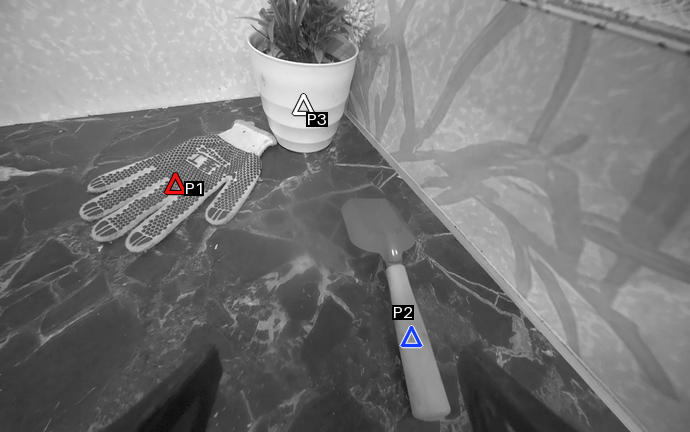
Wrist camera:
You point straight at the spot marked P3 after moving 0.046 m to the left and 0.071 m up.
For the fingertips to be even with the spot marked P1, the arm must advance 0.205 m.
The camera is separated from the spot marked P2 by 0.183 m.
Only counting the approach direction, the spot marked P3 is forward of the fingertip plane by 0.247 m.
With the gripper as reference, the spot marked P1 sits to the left.
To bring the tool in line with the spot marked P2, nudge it right.
